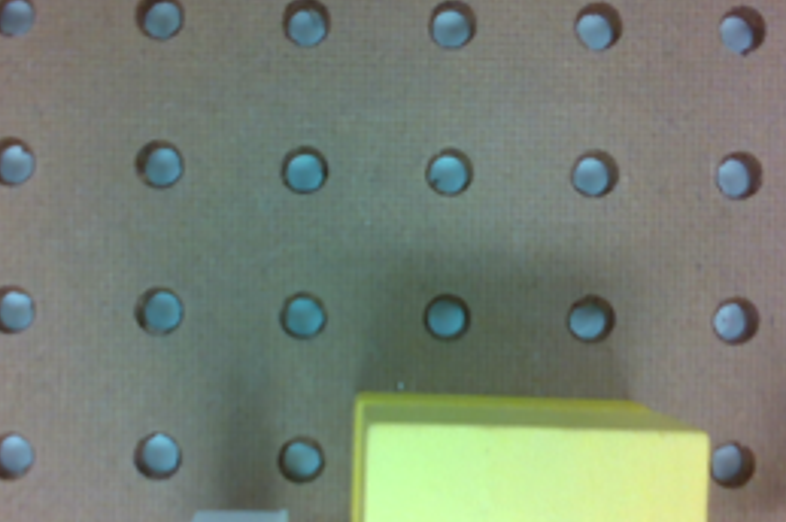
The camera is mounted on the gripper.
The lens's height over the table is 0.163 m.
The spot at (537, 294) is 0.000 m above the table.
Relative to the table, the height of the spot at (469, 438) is 0.030 m.
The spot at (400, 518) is 0.031 m above the table.
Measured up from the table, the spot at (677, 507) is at 0.031 m.
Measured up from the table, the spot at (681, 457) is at 0.031 m.
